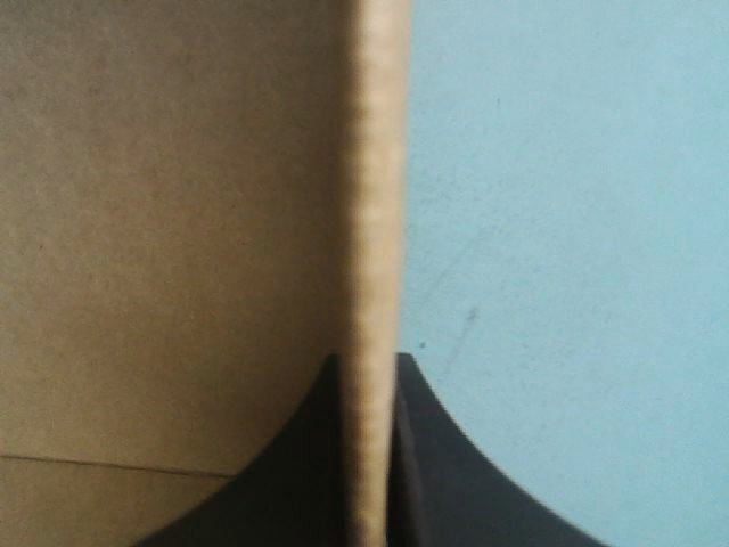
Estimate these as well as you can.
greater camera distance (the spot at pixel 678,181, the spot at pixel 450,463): The spot at pixel 678,181.
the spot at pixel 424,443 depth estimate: 8.4 centimetres.
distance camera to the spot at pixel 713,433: 36.9 centimetres.
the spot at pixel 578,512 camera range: 35.3 centimetres.
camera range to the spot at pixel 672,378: 37.1 centimetres.
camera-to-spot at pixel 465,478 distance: 7.5 centimetres.
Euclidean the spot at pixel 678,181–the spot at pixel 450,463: 37.9 centimetres.
